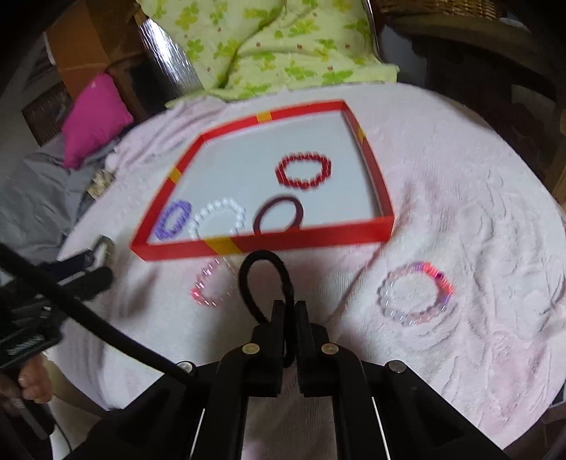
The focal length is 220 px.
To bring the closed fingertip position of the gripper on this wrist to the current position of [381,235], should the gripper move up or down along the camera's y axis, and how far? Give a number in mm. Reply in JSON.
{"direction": "up", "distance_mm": 48}

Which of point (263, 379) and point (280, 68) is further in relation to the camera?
point (280, 68)

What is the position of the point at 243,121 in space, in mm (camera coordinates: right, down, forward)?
(-75, -224, 326)

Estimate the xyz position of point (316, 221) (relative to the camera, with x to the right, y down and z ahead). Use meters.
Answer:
(0.026, -0.024, 0.188)

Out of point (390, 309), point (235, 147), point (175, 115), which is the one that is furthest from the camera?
point (175, 115)

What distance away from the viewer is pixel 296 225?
7.45 inches

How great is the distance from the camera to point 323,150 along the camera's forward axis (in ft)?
0.81

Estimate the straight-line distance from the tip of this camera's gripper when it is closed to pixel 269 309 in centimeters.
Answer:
3.2

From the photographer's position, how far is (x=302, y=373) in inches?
2.79

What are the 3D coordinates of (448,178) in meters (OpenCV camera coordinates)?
(0.185, -0.081, 0.188)

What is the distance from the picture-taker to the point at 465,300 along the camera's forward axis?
11.8cm

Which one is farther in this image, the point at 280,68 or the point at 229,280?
the point at 280,68

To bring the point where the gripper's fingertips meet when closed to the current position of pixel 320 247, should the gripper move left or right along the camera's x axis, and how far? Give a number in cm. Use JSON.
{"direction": "right", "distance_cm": 2.6}

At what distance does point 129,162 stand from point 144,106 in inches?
17.68

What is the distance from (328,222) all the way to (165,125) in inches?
23.00

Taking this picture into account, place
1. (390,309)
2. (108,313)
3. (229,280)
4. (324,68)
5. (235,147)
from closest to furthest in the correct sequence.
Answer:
(390,309), (229,280), (108,313), (235,147), (324,68)

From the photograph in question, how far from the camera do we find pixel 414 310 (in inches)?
5.03

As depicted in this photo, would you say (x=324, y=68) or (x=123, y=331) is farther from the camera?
(x=324, y=68)

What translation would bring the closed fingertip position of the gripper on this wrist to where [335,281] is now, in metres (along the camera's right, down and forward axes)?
(0.035, -0.013, 0.027)

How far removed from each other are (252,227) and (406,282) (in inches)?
5.57

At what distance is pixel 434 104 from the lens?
0.31 metres

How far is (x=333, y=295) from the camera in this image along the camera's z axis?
150 mm

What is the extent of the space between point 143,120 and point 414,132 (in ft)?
3.44

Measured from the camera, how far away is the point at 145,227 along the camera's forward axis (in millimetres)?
226

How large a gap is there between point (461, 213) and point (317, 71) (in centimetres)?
65.5

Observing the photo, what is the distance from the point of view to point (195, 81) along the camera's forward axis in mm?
727

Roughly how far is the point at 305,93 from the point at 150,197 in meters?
0.44
